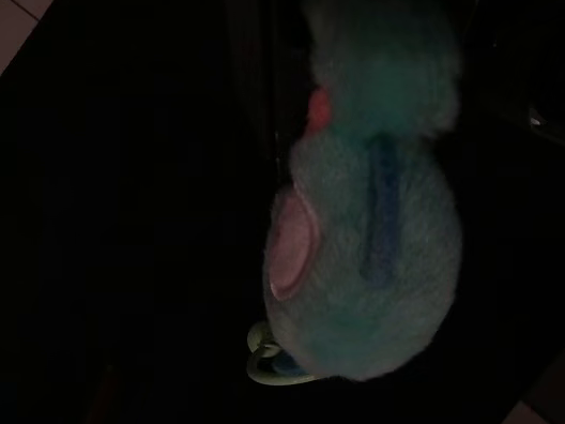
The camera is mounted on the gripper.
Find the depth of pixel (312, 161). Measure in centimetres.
7.1
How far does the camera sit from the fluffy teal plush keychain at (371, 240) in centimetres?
6.4
